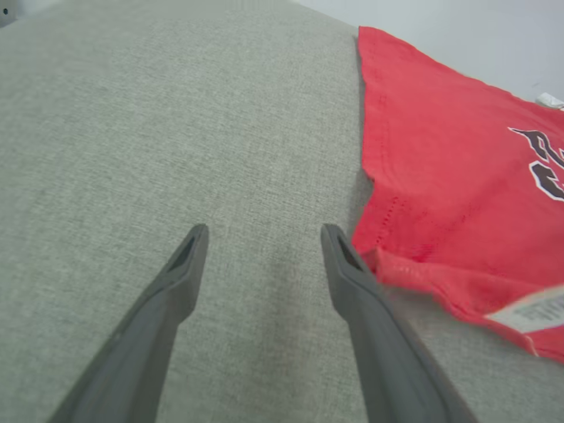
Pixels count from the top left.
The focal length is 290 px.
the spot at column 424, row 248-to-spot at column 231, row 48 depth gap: 2.3 inches
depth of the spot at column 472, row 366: 5.1 inches
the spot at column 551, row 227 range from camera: 7.2 inches
